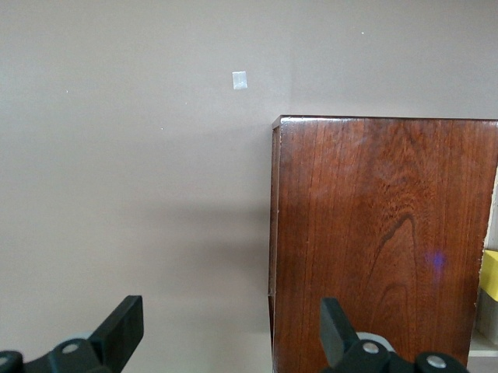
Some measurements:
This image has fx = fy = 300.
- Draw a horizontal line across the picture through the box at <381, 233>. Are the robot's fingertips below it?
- Yes.
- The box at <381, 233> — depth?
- 36.4 centimeters.
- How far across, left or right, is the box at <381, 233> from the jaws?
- 16.8 centimeters right.
